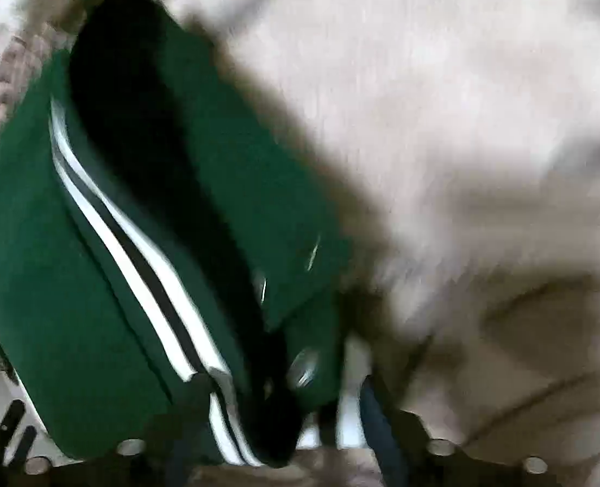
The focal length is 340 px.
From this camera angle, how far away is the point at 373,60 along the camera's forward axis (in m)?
0.137

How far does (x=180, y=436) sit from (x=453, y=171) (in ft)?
0.458

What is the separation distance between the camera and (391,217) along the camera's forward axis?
146mm

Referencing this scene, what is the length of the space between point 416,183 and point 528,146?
55 mm

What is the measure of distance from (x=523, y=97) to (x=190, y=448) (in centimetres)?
18.0

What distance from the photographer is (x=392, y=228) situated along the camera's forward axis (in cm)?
14.7

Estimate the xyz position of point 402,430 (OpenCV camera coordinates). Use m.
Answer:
(0.028, 0.049, 0.076)

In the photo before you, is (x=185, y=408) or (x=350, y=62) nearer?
(x=185, y=408)

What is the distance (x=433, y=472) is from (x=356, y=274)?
0.104m

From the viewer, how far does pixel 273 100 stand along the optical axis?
0.160 metres

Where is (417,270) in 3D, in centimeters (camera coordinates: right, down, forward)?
(5.3, 1.1, 14.5)

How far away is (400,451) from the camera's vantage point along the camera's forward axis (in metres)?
0.067

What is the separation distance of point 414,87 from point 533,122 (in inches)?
2.17

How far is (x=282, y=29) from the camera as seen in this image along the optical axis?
0.500 ft

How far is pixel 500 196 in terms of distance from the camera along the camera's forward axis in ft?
0.405

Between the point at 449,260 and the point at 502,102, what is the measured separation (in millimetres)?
76

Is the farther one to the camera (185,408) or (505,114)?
(505,114)

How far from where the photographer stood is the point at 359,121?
145mm

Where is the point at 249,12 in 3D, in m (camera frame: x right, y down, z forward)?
(-0.027, -0.136, 0.158)

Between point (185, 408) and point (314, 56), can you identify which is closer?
point (185, 408)

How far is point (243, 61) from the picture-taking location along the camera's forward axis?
0.538ft
